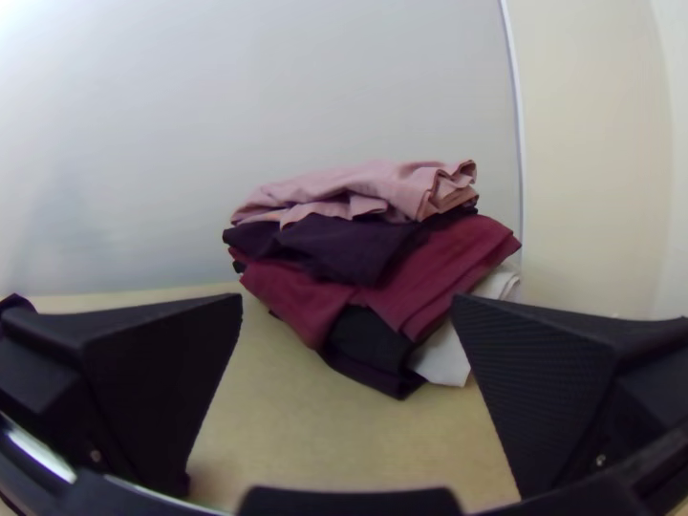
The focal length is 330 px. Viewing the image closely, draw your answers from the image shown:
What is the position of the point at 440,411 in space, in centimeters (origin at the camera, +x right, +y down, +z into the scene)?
(7.6, 12.7, 23.9)

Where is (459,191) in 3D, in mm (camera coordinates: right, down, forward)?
(110, -62, 296)

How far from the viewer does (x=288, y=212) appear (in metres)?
0.365

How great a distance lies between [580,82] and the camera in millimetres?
430

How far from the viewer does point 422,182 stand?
26.7 cm

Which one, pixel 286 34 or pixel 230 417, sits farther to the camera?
pixel 286 34

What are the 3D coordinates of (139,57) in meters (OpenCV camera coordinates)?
(-0.410, -0.376, 0.460)

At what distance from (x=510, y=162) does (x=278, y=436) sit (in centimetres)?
70.3

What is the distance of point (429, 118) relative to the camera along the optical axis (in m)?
0.598

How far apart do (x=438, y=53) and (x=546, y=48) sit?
0.238 metres

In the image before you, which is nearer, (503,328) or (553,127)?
(503,328)

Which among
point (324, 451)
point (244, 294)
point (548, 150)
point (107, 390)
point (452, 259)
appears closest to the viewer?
point (107, 390)

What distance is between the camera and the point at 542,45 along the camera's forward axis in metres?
0.478

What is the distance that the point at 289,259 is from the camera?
354 millimetres

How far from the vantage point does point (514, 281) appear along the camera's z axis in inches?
11.19

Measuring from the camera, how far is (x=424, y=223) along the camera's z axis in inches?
10.87

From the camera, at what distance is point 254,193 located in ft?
1.418

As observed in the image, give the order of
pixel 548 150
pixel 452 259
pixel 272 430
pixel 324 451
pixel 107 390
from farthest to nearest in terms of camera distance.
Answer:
pixel 548 150, pixel 452 259, pixel 272 430, pixel 324 451, pixel 107 390

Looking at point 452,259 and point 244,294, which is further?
point 244,294

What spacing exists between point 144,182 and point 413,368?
0.575m

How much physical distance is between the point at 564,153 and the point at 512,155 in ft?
0.454

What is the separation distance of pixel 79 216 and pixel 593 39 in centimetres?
108.0

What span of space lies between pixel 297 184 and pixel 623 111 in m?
0.554
